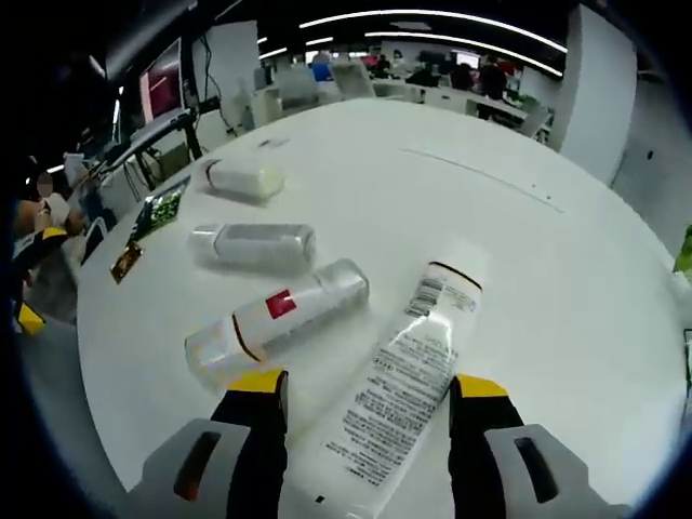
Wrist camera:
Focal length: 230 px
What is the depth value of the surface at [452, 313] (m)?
It's 0.117 metres away.
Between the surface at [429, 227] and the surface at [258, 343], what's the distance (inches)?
Roughly 6.8 inches in a straight line.
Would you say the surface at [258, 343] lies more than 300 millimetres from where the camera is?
No
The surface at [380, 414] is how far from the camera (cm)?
Estimated at 9.1 centimetres.
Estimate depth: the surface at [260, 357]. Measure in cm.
Somewhere near 11.3 centimetres.
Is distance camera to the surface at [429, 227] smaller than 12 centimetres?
No
